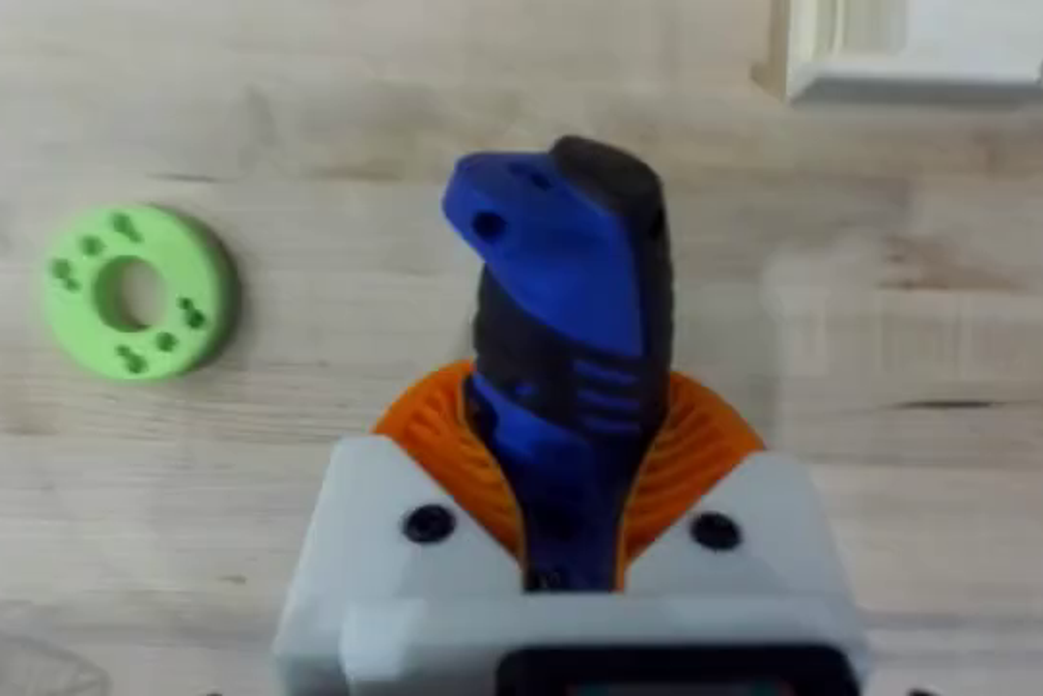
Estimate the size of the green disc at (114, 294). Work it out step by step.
Actual size ~ 9.0 cm
Endpoints: (45, 301), (230, 284)
Size in the image = sqrt((230 - 45)**2 + (301 - 284)**2) = 186 px
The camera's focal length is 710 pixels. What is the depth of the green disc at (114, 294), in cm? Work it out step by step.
Distance = focal length * actual size / size in the image = 710 * 9.0 / 186 = 34.4 cm
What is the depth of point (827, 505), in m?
0.374
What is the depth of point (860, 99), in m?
0.340
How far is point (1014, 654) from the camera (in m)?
0.378
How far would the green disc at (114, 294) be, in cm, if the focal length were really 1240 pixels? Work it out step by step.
Distance = focal length * actual size / size in the image = 1240 * 9.0 / 186 = 60.0 cm
